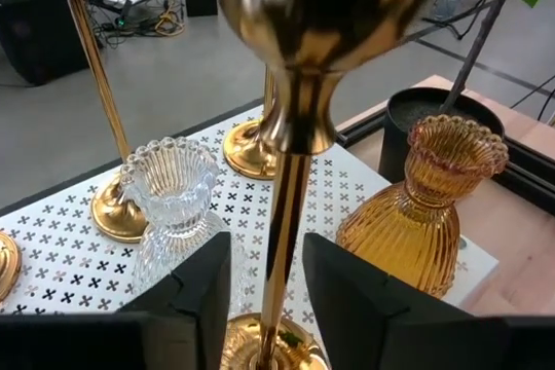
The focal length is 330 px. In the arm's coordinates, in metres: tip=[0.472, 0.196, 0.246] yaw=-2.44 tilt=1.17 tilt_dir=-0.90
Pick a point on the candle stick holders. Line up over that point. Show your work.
Candle stick holders: pixel (286, 195)
Spot straight below the gripper: (249, 343)
Offset right in the picture ≈ -0.002 m
Offset up in the picture ≈ -0.014 m (measured parallel to the ground, though from here the point appears above the landing spot)
Picture right, in the arm's axes = (cos(yaw), sin(yaw)) = (cos(-2.44), sin(-2.44)) = (-0.764, -0.645)
Picture up, in the arm's axes = (-sin(yaw), cos(yaw)) = (0.645, -0.764)
Move = offset right × picture right + offset up × picture up = -0.002 × (-0.764, -0.645) + (-0.014) × (0.645, -0.764) = (-0.008, 0.012) m
New position = tip + move = (0.472, 0.196) + (-0.008, 0.012) = (0.464, 0.208) m
Length of the move = √((-0.008)² + 0.012²) = 0.014 m
Lined up already (within 0.02 m)? 0.014 < 0.02, so yes
